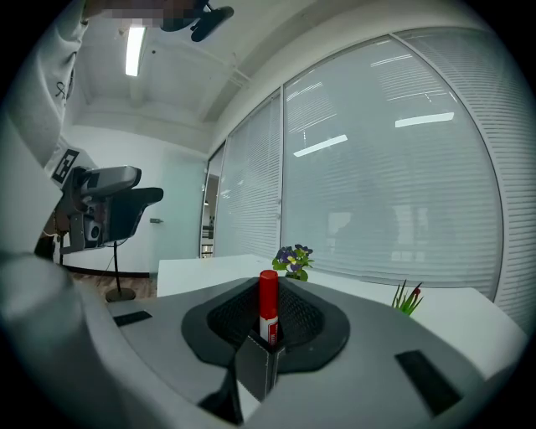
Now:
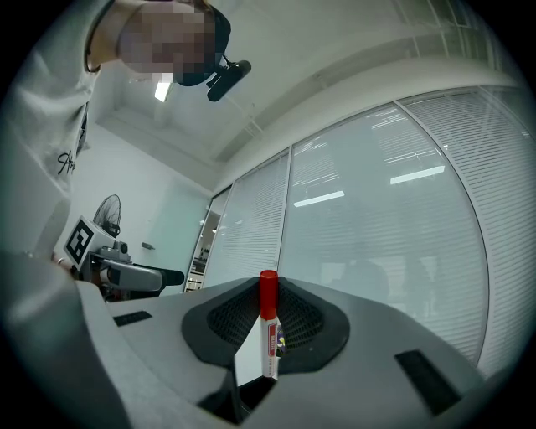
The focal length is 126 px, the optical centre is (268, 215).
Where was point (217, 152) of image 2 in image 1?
[204, 112]
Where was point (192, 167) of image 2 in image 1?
[181, 134]
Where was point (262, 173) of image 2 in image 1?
[255, 121]
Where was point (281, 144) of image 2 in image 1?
[271, 86]
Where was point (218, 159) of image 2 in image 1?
[207, 119]
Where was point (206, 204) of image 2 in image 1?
[204, 168]
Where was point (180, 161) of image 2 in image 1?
[168, 131]
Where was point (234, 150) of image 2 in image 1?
[223, 107]
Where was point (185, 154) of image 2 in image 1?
[171, 123]
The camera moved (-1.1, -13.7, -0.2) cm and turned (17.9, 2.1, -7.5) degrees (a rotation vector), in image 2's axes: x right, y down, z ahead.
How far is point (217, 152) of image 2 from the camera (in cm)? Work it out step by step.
Same point in image 1: (204, 112)
Lens distortion: too large to triangulate
Depth by eye ≈ 257.0 cm
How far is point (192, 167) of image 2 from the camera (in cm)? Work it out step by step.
Same point in image 1: (181, 134)
Lens distortion: too large to triangulate
Depth by eye ≈ 234.6 cm
